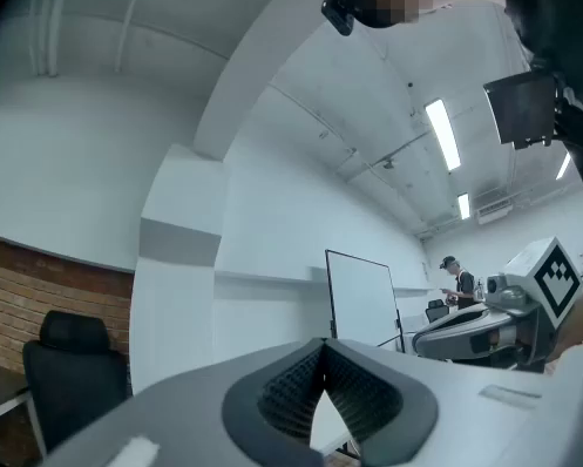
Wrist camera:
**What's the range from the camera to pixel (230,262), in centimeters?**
Approximately 111.4 centimeters

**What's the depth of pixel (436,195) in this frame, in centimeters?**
Approximately 261.3 centimeters

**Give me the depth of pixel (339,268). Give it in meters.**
Approximately 1.537 meters

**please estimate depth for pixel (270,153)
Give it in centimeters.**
Approximately 171.9 centimeters

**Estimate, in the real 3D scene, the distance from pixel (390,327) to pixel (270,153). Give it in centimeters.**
Approximately 245.0 centimeters

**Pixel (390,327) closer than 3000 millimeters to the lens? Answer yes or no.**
Yes

